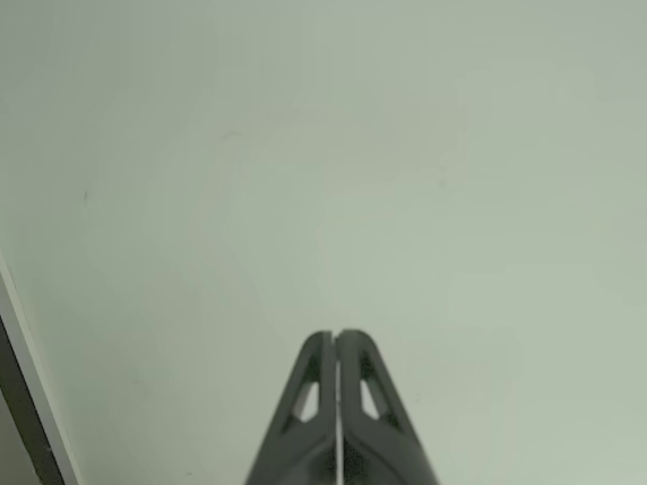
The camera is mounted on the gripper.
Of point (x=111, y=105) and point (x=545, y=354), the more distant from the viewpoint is point (x=545, y=354).
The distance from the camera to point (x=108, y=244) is 27.5 inches.
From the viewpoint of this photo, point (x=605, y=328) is 28.8 inches away.
